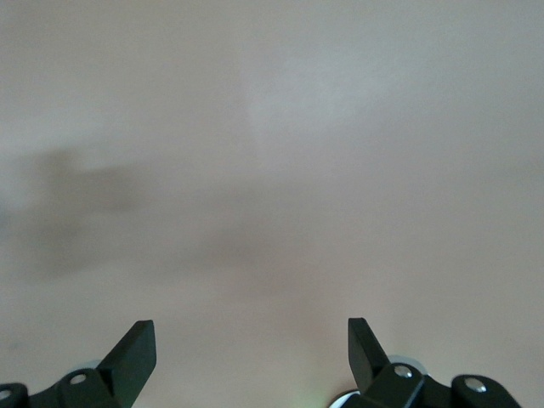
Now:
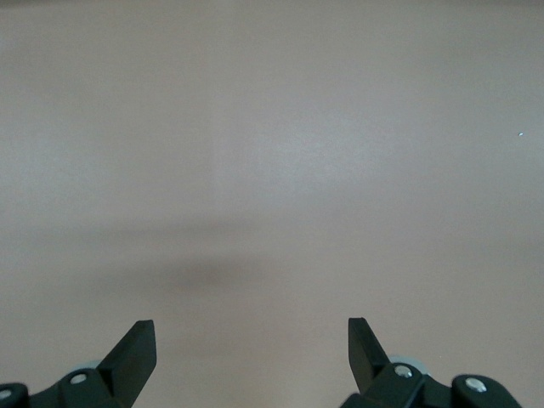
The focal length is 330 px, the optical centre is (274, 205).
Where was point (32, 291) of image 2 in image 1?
[100, 256]
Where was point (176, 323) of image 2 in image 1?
[239, 265]
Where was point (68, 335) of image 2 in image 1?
[141, 291]
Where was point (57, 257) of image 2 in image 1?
[114, 221]
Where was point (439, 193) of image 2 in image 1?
[494, 86]
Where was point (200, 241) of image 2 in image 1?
[248, 182]
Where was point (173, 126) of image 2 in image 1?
[199, 66]
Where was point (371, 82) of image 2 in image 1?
out of view
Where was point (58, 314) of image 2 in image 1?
[128, 273]
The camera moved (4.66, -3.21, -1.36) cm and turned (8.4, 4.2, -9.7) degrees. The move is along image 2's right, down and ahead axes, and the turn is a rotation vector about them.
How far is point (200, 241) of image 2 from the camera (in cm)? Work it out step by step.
Same point in image 1: (248, 182)
Lens distortion: small
With the camera's turn undone = (248, 182) rotated by (-8.4, -4.2, 9.7) degrees = (224, 224)
Parallax in x = 224 − 200 = 24 px
Pixels from centre = 224 − 274 = -50 px
Depth = (focal length × move right − pixels from centre × move ahead) / parallax = (330 × 4.66 − (-50) × (-1.36)) / 24 = (1537.8 − 68) / 24 = 1469.8 / 24 = 61.2 cm
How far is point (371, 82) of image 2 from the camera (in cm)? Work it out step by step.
Same point in image 1: out of view, so can't triangulate
Depth ≈ 59.8 cm
